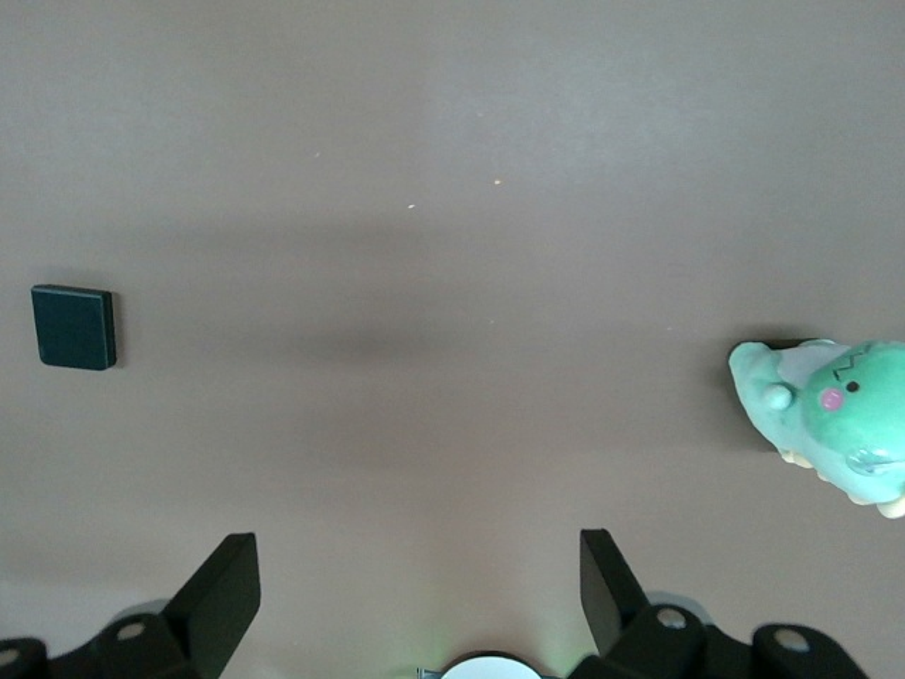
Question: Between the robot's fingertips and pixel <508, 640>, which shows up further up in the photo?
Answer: the robot's fingertips

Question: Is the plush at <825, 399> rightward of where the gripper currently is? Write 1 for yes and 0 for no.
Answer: 1

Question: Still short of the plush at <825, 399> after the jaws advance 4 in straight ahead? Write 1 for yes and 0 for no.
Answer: 1

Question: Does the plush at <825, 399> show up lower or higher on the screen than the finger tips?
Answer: higher

